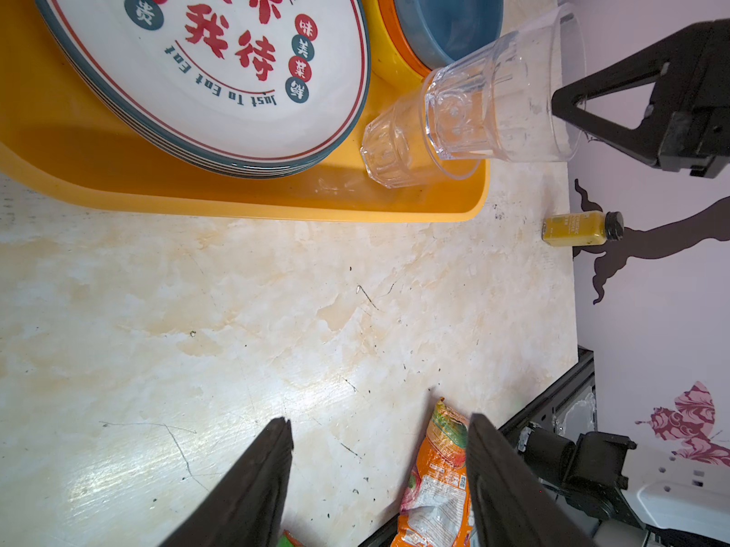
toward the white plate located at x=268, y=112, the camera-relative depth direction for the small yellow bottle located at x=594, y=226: closer
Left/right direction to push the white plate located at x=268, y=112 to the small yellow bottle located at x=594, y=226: right.
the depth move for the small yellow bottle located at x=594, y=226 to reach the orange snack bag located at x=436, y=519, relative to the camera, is closer
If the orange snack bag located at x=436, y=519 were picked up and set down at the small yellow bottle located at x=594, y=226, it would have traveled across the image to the right.
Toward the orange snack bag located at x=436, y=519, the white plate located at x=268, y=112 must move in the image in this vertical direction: down.
